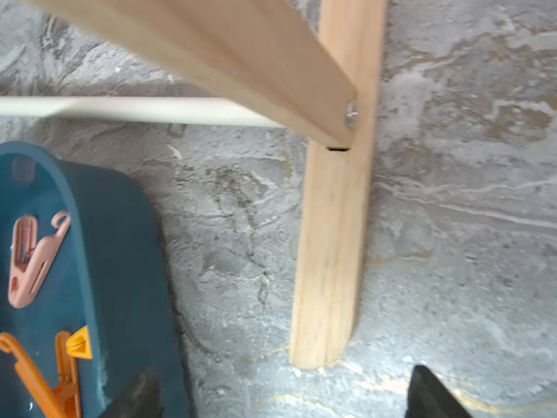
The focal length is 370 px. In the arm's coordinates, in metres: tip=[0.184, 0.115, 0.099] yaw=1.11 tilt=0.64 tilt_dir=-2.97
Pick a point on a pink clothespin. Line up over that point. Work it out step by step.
Pink clothespin: pixel (31, 254)
Where the gripper would land: (364, 300)
Gap right in the image ≈ -0.236 m
Gap up in the image ≈ 0.007 m
Image right, in the arm's axes = (cos(yaw), sin(yaw)) = (cos(1.11), sin(1.11)) = (0.445, 0.896)
Image up, in the arm's axes = (-sin(yaw), cos(yaw)) = (-0.896, 0.445)
Move = gap right × image right + gap up × image up = -0.236 × (0.445, 0.896) + 0.007 × (-0.896, 0.445) = (-0.111, -0.208) m
Target = tip + move = (0.184, 0.115) + (-0.111, -0.208) = (0.073, -0.093) m
Distance to move = √((-0.111)² + (-0.208)²) = 0.236 m
Lined up before moving (within 0.02 m)? 0.236 ≥ 0.02, so no
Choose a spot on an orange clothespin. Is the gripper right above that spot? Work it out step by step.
Orange clothespin: pixel (57, 399)
Where the gripper would land: (364, 300)
Gap right in the image ≈ -0.193 m
Gap up in the image ≈ -0.075 m
Image right, in the arm's axes = (cos(yaw), sin(yaw)) = (cos(1.11), sin(1.11)) = (0.445, 0.896)
Image up, in the arm's axes = (-sin(yaw), cos(yaw)) = (-0.896, 0.445)
Move = gap right × image right + gap up × image up = -0.193 × (0.445, 0.896) + (-0.075) × (-0.896, 0.445) = (-0.019, -0.206) m
Target = tip + move = (0.184, 0.115) + (-0.019, -0.206) = (0.165, -0.091) m
Distance to move = √((-0.019)² + (-0.206)²) = 0.207 m
Lined up (within 0.02 m)? 0.207 ≥ 0.02, so no
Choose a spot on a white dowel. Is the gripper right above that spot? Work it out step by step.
White dowel: pixel (144, 110)
Where the gripper would land: (364, 300)
Gap right in the image ≈ -0.130 m
Gap up in the image ≈ 0.095 m
Image right, in the arm's axes = (cos(yaw), sin(yaw)) = (cos(1.11), sin(1.11)) = (0.445, 0.896)
Image up, in the arm's axes = (-sin(yaw), cos(yaw)) = (-0.896, 0.445)
Move = gap right × image right + gap up × image up = -0.130 × (0.445, 0.896) + 0.095 × (-0.896, 0.445) = (-0.143, -0.074) m
Target = tip + move = (0.184, 0.115) + (-0.143, -0.074) = (0.041, 0.041) m
Distance to move = √((-0.143)² + (-0.074)²) = 0.161 m
Lined up (within 0.02 m)? 0.161 ≥ 0.02, so no
